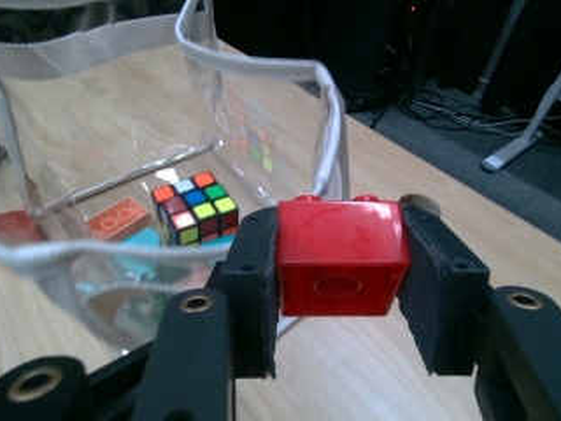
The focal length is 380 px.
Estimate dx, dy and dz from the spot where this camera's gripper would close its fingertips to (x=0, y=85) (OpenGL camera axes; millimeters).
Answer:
(-210, 96, -165)

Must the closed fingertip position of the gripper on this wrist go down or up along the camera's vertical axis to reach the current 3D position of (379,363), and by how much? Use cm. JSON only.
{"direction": "down", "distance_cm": 11.3}

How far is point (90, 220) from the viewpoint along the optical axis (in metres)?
0.349

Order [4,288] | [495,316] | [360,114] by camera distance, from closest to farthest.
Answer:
[495,316], [4,288], [360,114]

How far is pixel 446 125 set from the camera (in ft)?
6.103

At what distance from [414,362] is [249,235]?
26.9 cm

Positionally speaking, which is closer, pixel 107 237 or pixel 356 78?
pixel 107 237

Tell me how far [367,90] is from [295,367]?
1686mm

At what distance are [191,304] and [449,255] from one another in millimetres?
50

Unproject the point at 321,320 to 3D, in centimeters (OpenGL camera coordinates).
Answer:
(3.5, -9.3, -32.1)

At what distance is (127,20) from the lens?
0.323 m

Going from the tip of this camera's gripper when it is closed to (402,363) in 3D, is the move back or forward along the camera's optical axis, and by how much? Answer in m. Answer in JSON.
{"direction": "forward", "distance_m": 0.186}

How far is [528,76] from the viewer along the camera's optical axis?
183.1 cm

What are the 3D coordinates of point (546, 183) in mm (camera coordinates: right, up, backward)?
(1160, 119, -1582)

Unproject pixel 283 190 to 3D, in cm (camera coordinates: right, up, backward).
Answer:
(0.4, 2.3, -42.9)

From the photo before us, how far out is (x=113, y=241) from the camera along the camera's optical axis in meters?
0.342

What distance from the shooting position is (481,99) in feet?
6.592

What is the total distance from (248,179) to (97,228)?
16.3cm

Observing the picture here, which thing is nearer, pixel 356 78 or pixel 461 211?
pixel 461 211

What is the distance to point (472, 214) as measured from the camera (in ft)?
1.410

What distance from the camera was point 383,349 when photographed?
0.304 meters

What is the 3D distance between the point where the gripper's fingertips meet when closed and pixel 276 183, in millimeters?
328

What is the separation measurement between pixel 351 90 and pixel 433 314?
1.858m

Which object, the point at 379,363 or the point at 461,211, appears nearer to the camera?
the point at 379,363

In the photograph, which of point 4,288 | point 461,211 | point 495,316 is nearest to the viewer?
point 495,316

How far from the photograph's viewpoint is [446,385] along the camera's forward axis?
0.941ft
